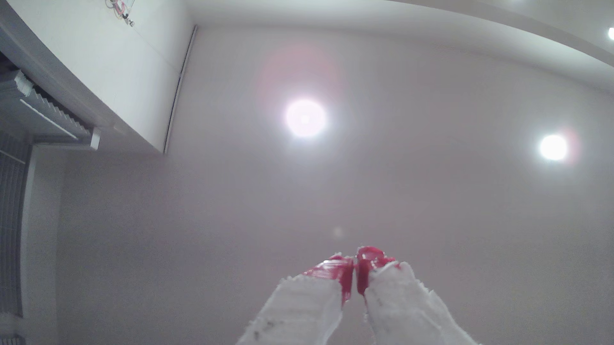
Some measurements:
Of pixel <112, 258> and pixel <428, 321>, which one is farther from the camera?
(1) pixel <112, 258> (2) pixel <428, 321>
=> 1
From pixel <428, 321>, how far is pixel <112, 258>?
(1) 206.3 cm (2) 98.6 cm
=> 2
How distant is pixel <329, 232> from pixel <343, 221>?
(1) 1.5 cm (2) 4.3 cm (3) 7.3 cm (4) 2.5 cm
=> 2
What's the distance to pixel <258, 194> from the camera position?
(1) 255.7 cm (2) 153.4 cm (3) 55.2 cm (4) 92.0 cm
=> 4
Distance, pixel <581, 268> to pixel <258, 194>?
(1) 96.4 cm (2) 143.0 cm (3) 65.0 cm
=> 1
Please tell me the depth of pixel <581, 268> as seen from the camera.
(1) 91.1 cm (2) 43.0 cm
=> 1
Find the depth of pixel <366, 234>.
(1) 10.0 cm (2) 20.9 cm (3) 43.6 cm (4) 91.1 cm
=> 4
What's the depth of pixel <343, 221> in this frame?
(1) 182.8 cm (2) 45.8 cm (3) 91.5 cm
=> 3
